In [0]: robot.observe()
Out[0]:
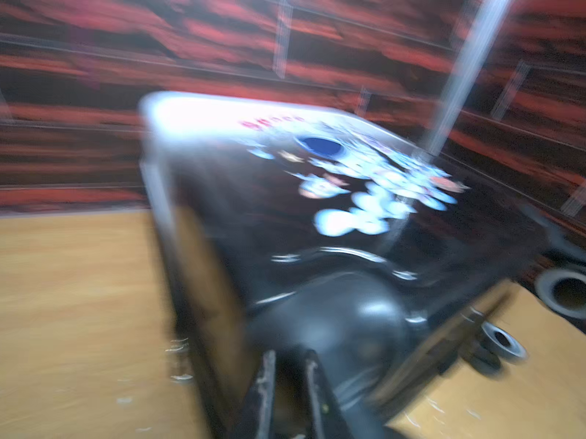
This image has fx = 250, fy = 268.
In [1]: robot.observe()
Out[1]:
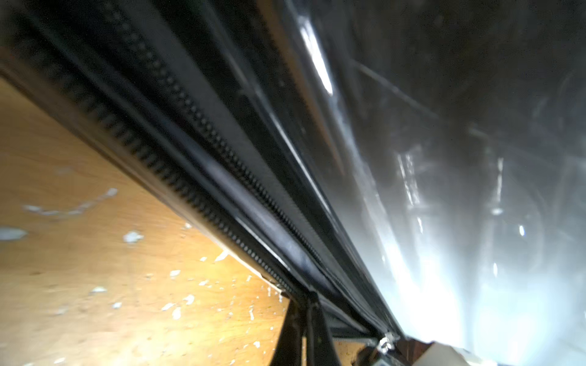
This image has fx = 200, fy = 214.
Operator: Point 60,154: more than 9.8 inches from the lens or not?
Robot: no
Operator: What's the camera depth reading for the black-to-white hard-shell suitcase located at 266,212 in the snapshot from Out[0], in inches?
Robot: From the look of it, the black-to-white hard-shell suitcase located at 266,212 in the snapshot from Out[0] is 5.8 inches from the camera.
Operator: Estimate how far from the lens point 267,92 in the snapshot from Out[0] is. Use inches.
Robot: The estimated depth of point 267,92 in the snapshot from Out[0] from the camera is 19.7 inches.
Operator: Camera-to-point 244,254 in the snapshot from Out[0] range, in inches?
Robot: The image puts point 244,254 in the snapshot from Out[0] at a depth of 4.8 inches.
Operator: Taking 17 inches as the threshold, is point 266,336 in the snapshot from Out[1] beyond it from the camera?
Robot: no
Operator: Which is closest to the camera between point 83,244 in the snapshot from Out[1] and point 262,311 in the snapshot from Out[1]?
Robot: Of the two, point 83,244 in the snapshot from Out[1] and point 262,311 in the snapshot from Out[1], the one nearest the camera is point 83,244 in the snapshot from Out[1].
